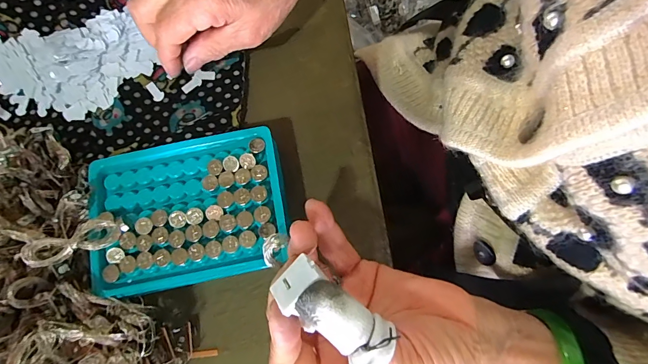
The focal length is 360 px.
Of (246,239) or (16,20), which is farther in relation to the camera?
(16,20)

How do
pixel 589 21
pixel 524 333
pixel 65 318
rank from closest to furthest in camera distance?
1. pixel 589 21
2. pixel 524 333
3. pixel 65 318

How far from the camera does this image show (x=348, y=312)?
0.555 ft

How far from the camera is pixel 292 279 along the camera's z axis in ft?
0.596

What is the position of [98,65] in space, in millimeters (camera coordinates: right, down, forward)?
(-187, -96, 297)

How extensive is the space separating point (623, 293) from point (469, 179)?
112 millimetres

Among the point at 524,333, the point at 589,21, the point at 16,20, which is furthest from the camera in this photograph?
the point at 16,20

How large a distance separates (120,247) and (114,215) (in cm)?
2.4

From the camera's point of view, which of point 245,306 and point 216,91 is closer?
point 245,306

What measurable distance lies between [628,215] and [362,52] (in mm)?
332

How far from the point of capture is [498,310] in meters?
0.216

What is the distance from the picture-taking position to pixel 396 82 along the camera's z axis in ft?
1.213

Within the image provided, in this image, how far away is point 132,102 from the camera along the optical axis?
0.295 m

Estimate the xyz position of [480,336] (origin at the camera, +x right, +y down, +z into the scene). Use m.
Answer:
(0.084, 0.083, 0.193)

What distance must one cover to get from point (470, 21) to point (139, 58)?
0.262 m

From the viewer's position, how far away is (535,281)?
259mm

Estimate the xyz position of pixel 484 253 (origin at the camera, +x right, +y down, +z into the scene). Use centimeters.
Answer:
(12.2, 5.4, 27.2)

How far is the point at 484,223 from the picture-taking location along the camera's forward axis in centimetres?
27.7

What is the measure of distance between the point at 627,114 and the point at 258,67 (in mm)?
246

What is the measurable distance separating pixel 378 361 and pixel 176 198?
0.561 feet

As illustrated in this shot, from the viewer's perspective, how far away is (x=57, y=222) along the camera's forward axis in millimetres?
242

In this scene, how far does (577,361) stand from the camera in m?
0.201

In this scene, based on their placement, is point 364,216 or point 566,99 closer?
point 566,99
